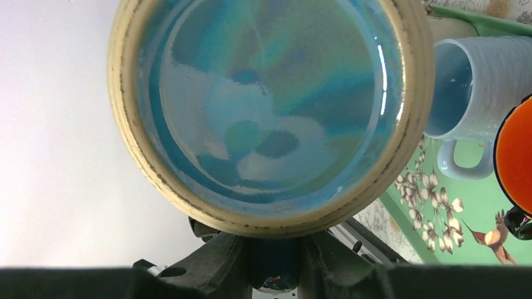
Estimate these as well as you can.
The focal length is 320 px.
the mug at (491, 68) is the destination; in depth from the camera, the green tray at (472, 200) goes closer
The way the green tray at (472, 200) must go, vertically in the frame, to land at the mug is up.
The correct sideways move for the gripper to line up with the mug is to the right.
Best lateral move for the gripper to clear the green tray at (472, 200): left.
